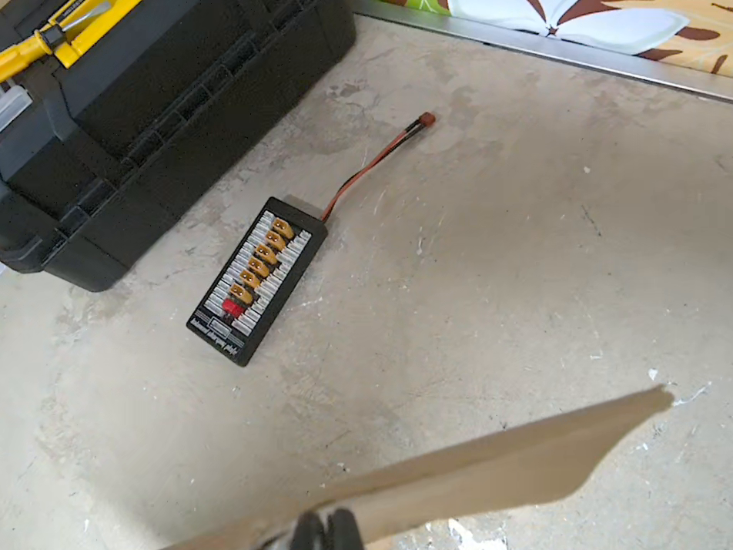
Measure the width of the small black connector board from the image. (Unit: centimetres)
6.7
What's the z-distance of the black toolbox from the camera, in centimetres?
42.9
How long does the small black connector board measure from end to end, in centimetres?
14.0
